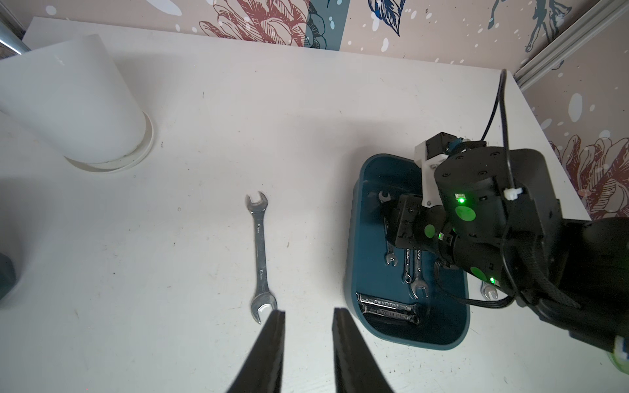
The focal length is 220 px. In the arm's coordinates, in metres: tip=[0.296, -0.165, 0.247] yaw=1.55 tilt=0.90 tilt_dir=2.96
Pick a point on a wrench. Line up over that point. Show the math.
Wrench: pixel (263, 298)
Spot straight below the gripper: (276, 303)
Error right in the picture ≈ -0.019 m
Error up in the picture ≈ 0.006 m
Picture right, in the arm's axes = (cos(yaw), sin(yaw)) = (cos(1.55), sin(1.55)) = (0.021, 1.000)
Picture up, in the arm's axes = (-sin(yaw), cos(yaw)) = (-1.000, 0.021)
Move = error right × picture right + error up × picture up = -0.019 × (0.021, 1.000) + 0.006 × (-1.000, 0.021) = (-0.006, -0.019) m
Target = tip + move = (0.296, -0.165) + (-0.006, -0.019) = (0.290, -0.184) m
Distance to move = √((-0.006)² + (-0.019)²) = 0.01992 m
Lined up to begin with (within 0.02 m)? 0.01992 < 0.02, so yes
